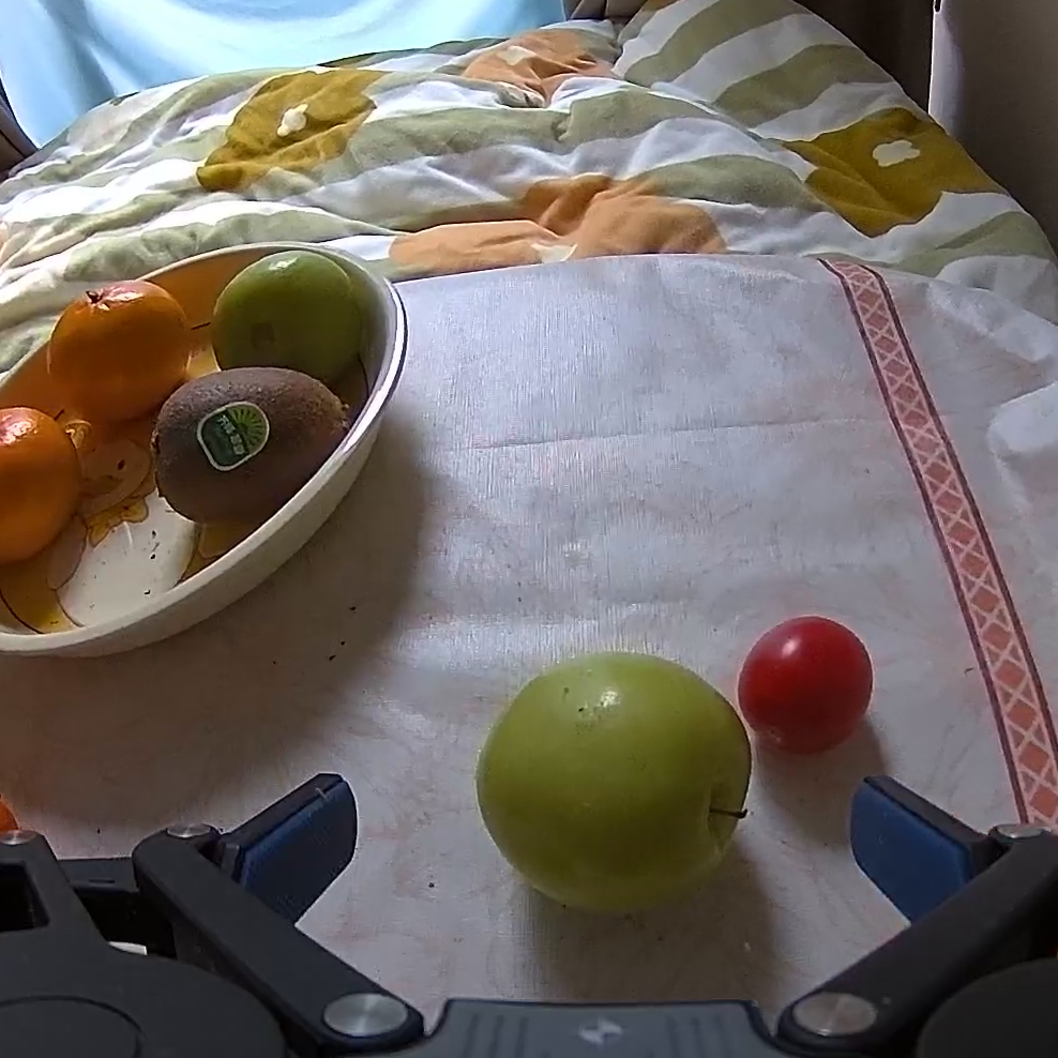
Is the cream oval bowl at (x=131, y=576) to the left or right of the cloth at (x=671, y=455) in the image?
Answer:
left
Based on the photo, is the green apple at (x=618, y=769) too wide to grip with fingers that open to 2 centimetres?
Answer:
yep
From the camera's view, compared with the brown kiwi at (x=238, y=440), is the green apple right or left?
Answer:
right
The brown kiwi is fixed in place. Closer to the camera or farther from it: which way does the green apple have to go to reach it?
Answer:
farther
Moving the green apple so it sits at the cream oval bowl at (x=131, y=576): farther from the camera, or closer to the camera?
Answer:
farther
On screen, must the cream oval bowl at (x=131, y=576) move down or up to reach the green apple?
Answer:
down
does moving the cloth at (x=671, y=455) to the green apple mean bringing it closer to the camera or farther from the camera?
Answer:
closer
